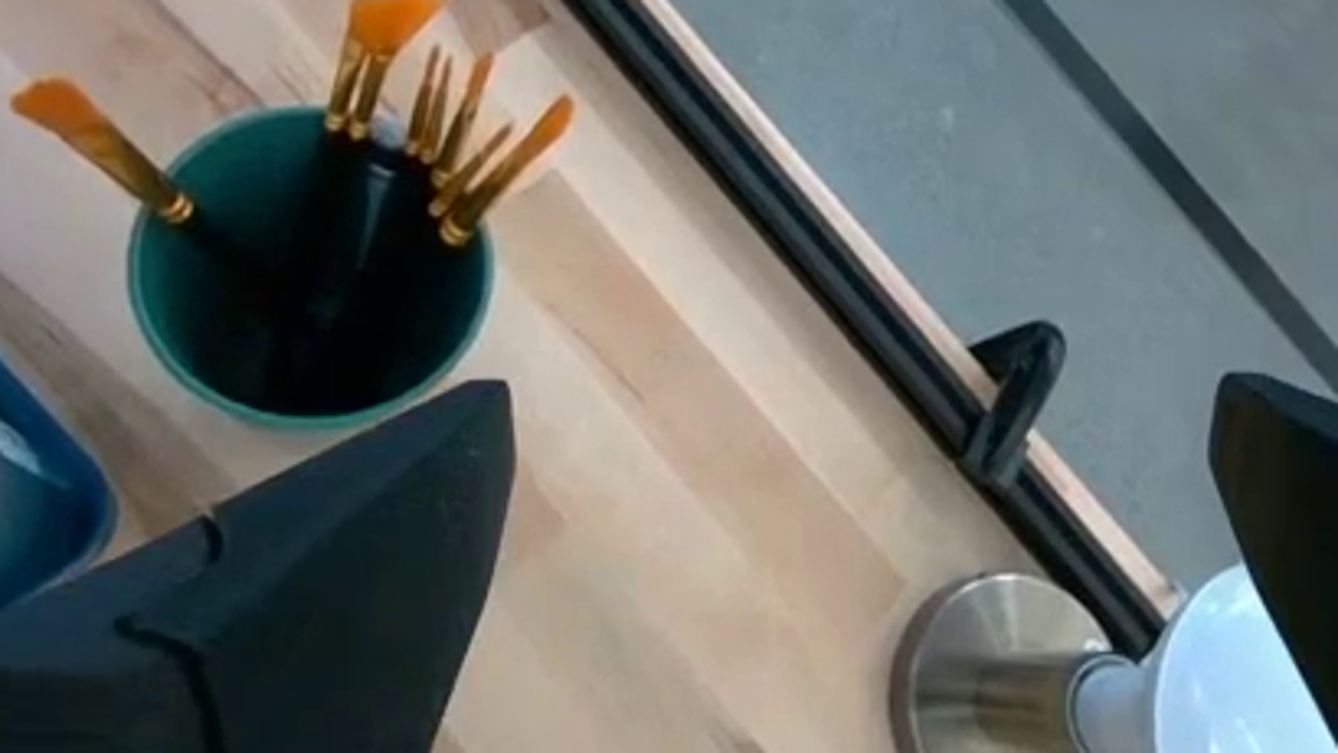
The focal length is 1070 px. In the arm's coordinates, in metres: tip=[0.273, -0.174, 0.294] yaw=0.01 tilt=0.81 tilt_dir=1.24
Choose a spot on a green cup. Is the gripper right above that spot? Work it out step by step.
Green cup: pixel (309, 293)
Where the gripper would land: (526, 617)
Gap right in the image ≈ -0.082 m
Gap up in the image ≈ 0.087 m
Image right, in the arm's axes = (cos(yaw), sin(yaw)) = (cos(0.01), sin(0.01)) = (1.000, 0.010)
Image up, in the arm's axes = (-sin(yaw), cos(yaw)) = (-0.010, 1.000)
Move = gap right × image right + gap up × image up = -0.082 × (1.000, 0.010) + 0.087 × (-0.010, 1.000) = (-0.083, 0.086) m
Goal = tip + move = (0.273, -0.174) + (-0.083, 0.086) = (0.190, -0.088) m
Distance to move = √((-0.083)² + 0.086²) = 0.120 m
Lined up (within 0.02 m)? 0.120 ≥ 0.02, so no
